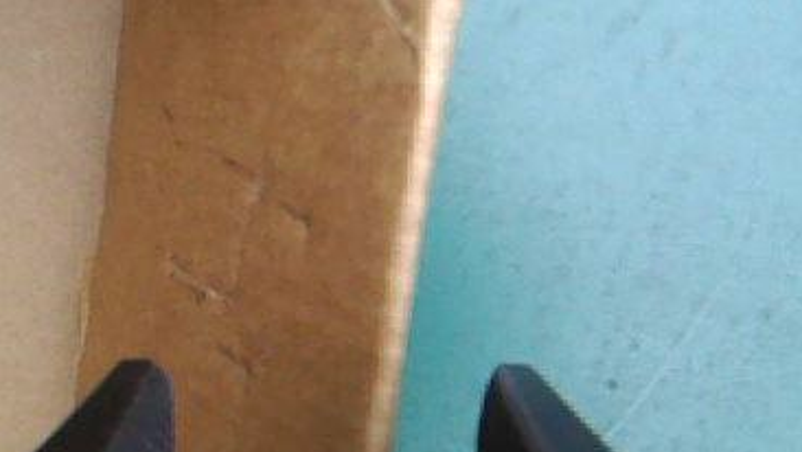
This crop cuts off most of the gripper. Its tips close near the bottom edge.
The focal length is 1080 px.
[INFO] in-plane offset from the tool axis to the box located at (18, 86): left 6.2cm / up 0.7cm
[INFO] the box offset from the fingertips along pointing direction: 11.2cm
